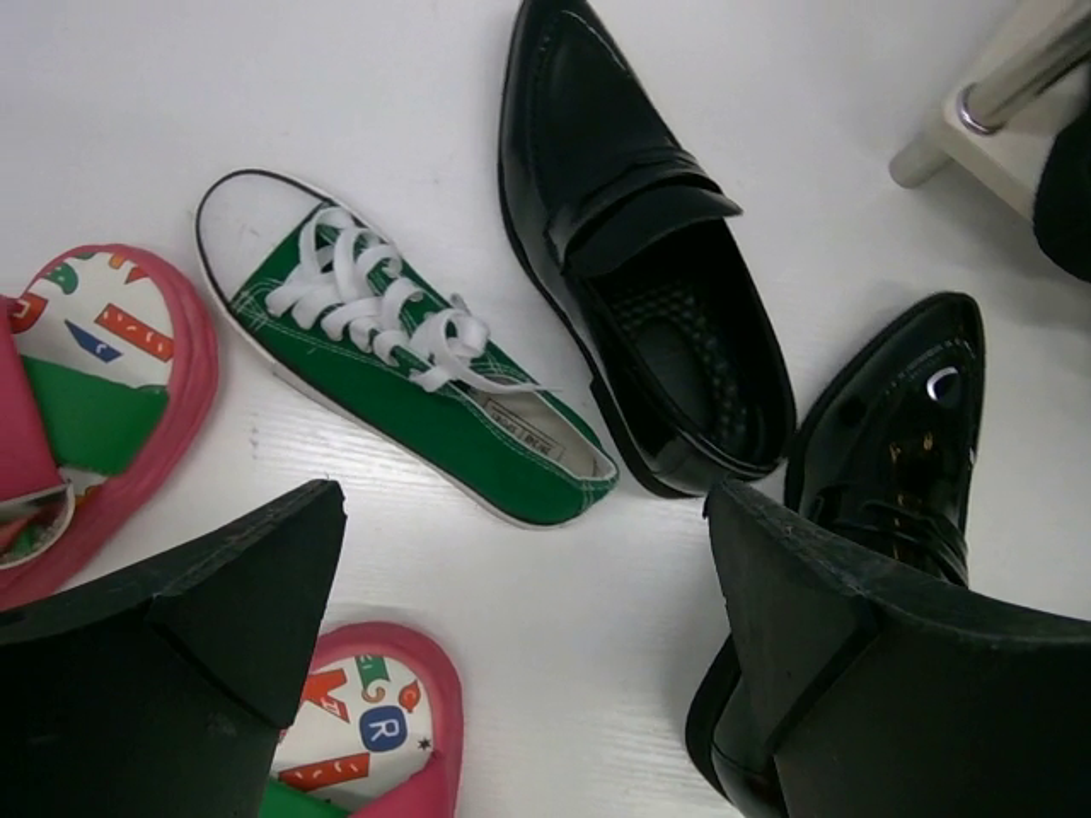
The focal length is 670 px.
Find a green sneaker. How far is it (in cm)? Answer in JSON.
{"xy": [411, 367], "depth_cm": 31.1}
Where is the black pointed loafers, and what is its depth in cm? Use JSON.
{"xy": [648, 288], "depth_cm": 36.4}
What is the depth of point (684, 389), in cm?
35.1
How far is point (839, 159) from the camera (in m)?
0.42
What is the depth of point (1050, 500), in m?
0.40
